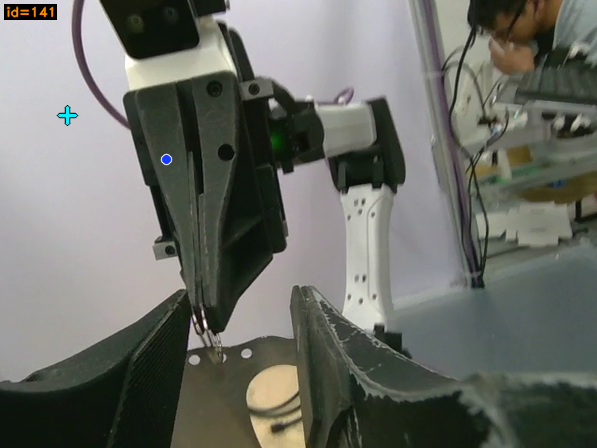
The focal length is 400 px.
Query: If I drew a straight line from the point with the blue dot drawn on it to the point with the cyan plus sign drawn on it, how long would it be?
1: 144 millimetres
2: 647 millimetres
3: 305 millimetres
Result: 2: 647 millimetres
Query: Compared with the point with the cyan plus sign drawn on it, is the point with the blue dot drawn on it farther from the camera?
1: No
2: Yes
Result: 1: No
